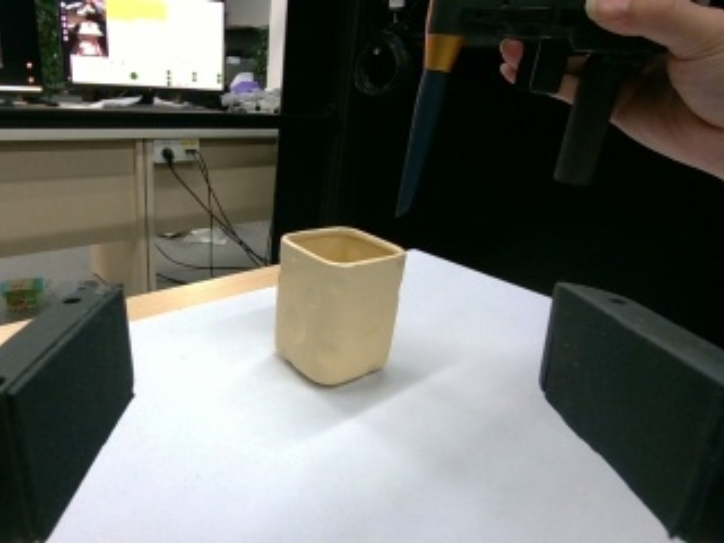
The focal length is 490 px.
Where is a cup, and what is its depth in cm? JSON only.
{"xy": [340, 265], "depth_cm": 35.3}
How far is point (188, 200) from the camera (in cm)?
178.1
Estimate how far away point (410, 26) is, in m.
1.33
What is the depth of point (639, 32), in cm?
25.7
